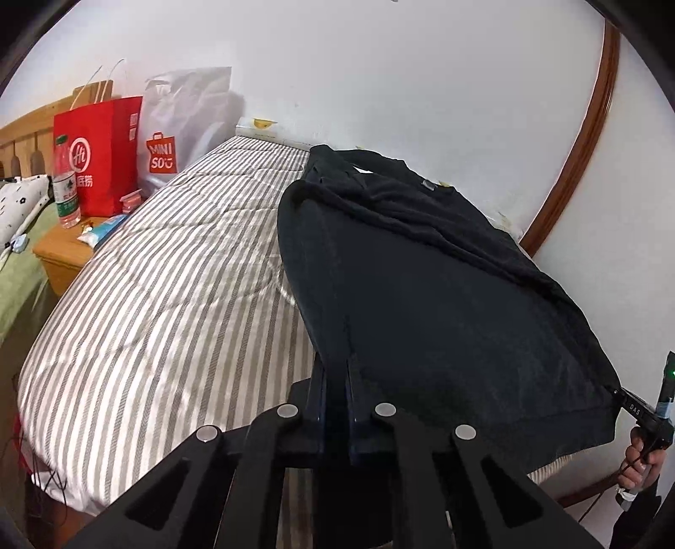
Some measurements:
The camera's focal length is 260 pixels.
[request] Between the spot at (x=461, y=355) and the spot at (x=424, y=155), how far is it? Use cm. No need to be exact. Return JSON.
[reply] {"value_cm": 59}
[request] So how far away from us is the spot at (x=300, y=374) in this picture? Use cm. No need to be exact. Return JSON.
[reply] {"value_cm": 15}
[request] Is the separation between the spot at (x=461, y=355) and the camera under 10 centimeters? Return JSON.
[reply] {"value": false}
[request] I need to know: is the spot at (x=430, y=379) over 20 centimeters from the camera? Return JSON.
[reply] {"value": false}
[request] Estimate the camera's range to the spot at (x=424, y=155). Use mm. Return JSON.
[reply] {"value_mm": 584}
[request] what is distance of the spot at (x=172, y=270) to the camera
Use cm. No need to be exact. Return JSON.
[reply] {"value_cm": 17}
